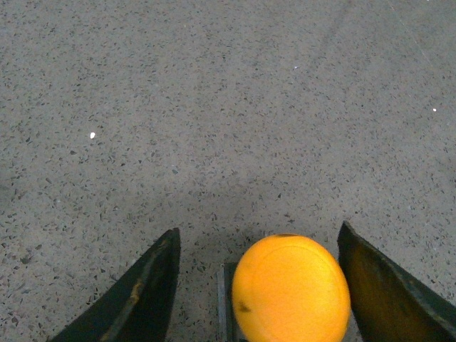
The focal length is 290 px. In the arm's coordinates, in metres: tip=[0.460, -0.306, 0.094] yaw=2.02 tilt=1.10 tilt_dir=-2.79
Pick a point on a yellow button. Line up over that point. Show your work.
Yellow button: at (290, 288)
Spot straight below the gripper: (219, 275)
Offset right in the picture ≈ 0.006 m
Offset up in the picture ≈ -0.020 m
Picture right, in the arm's axes = (cos(yaw), sin(yaw)) = (cos(2.02), sin(2.02)) = (-0.434, 0.901)
Picture up, in the arm's axes = (-sin(yaw), cos(yaw)) = (-0.901, -0.434)
Move = offset right × picture right + offset up × picture up = 0.006 × (-0.434, 0.901) + (-0.020) × (-0.901, -0.434) = (0.015, 0.014) m
Target = tip + move = (0.460, -0.306) + (0.015, 0.014) = (0.475, -0.292) m
Distance to move = √(0.015² + 0.014²) = 0.021 m
Lined up to begin with (within 0.02 m)? 0.021 ≥ 0.02, so no
